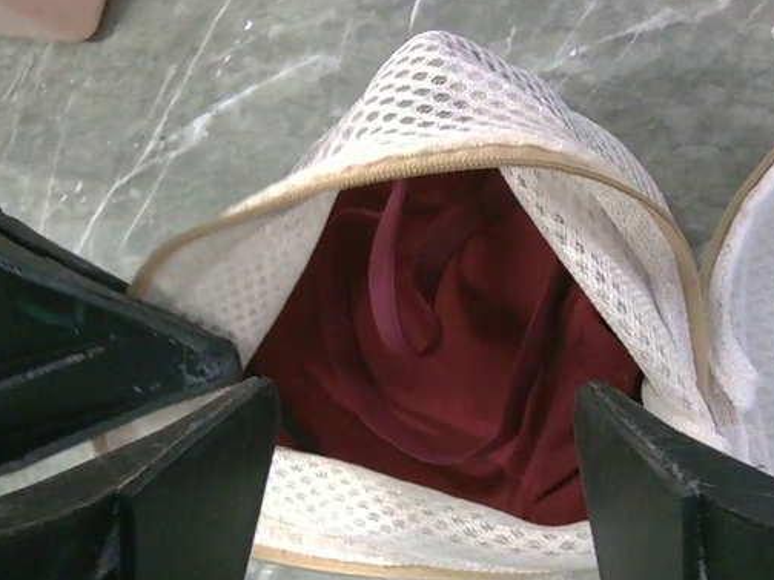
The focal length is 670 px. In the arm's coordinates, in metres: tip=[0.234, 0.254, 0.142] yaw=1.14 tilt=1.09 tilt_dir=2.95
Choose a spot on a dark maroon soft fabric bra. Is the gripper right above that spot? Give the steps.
Dark maroon soft fabric bra: pixel (436, 342)
Going straight down, the gripper lands at: (519, 402)
Error right in the picture ≈ -0.025 m
Error up in the picture ≈ 0.018 m
Picture right, in the arm's axes = (cos(yaw), sin(yaw)) = (cos(1.14), sin(1.14)) = (0.418, 0.909)
Picture up, in the arm's axes = (-sin(yaw), cos(yaw)) = (-0.909, 0.418)
Move = error right · picture right + error up · picture up = -0.025 · (0.418, 0.909) + 0.018 · (-0.909, 0.418) = (-0.027, -0.015) m
Target = tip + move = (0.234, 0.254) + (-0.027, -0.015) = (0.207, 0.239) m
Length of the move = √((-0.027)² + (-0.015)²) = 0.031 m
Lined up (within 0.02 m)? 0.031 ≥ 0.02, so no
